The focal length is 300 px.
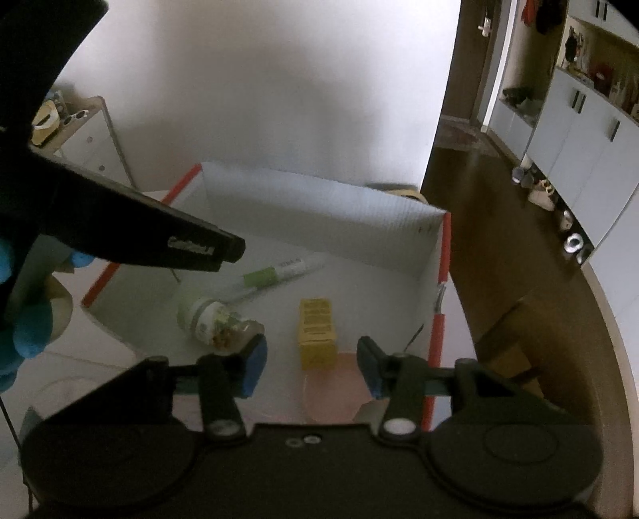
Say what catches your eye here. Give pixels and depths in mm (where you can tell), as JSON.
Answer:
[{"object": "small jar", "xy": [212, 323], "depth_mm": 249}, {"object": "blue glove", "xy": [28, 335]}, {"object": "yellow carton", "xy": [318, 331], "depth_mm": 237}]

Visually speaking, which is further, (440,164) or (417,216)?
(440,164)

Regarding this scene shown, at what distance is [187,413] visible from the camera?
239 mm

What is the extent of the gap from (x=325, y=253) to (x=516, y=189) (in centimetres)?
205.5

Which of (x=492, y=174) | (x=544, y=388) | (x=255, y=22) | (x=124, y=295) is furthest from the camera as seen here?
(x=492, y=174)

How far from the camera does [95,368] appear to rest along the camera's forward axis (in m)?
0.256

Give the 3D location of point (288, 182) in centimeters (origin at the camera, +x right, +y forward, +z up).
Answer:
(-2.5, 28.8, 8.9)

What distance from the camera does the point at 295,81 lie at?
824mm

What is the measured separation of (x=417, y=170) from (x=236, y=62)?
803mm

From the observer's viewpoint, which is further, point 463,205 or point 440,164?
point 440,164

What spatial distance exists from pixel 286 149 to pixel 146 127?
558mm

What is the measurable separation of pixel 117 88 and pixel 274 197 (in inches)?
39.32

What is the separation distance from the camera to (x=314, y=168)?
43.62 inches

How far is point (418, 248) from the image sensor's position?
0.960 ft

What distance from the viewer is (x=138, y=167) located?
104.0 centimetres

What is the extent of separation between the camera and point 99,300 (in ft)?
0.665

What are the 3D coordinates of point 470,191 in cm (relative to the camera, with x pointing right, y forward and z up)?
(99.3, 165.7, 50.9)

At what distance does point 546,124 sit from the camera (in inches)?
54.70
